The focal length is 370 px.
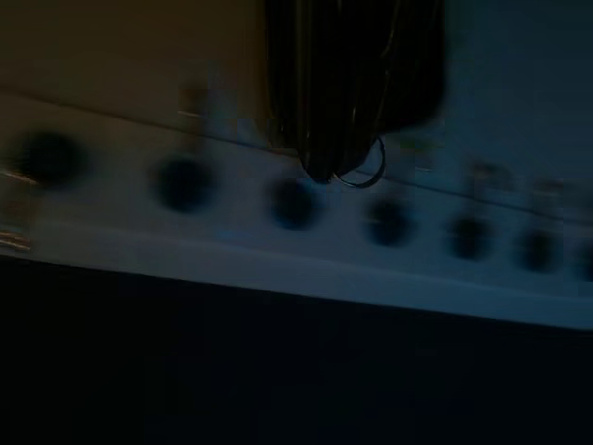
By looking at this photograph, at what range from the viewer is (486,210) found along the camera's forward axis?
0.17 meters

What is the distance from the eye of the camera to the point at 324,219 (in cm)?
15.4

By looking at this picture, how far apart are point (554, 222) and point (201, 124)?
16.9 cm

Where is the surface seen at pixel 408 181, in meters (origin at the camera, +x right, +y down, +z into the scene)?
(0.045, -0.019, 0.156)

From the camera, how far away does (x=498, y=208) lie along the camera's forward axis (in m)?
0.17

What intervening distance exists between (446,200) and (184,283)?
11.7cm

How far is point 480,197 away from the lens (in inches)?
6.56

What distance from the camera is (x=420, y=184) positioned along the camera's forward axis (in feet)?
0.52

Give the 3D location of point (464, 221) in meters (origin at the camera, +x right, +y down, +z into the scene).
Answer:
(0.074, -0.003, 0.169)

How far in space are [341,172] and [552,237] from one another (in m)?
0.14

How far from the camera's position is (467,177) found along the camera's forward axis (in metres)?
0.16

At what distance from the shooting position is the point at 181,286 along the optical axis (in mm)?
152

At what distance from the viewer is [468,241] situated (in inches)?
6.81

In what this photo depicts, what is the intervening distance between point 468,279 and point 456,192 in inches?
1.83

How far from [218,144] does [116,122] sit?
3.4cm

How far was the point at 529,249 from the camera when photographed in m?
0.18

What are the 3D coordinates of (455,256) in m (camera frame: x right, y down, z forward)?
(0.072, 0.013, 0.174)
